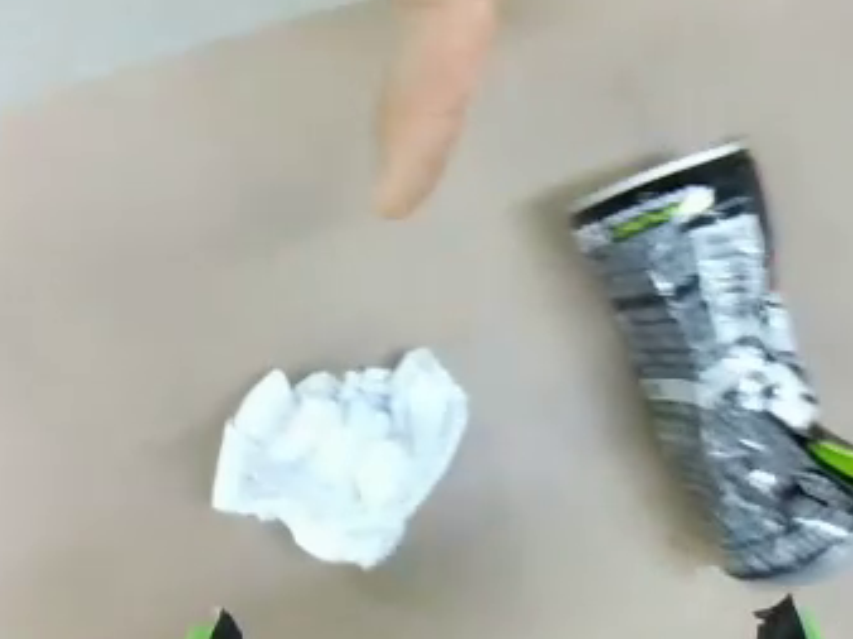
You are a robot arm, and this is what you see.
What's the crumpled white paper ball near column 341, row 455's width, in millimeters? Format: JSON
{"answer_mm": 52}
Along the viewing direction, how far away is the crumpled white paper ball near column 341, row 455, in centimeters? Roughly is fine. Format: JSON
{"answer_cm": 22}
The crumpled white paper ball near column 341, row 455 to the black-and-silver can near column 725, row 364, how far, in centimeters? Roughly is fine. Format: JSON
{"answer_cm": 10}
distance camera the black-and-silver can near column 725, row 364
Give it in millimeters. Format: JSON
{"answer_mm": 217}
